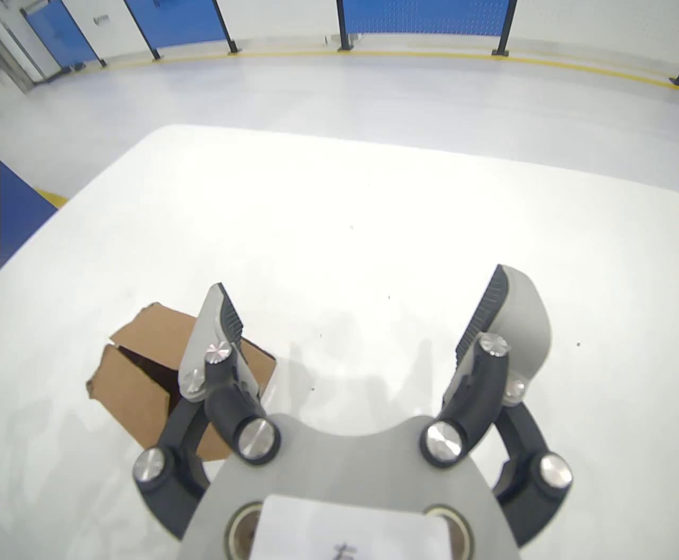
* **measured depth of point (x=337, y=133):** 171 centimeters
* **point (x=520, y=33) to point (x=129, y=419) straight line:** 324 centimeters
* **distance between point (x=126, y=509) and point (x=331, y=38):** 356 centimeters
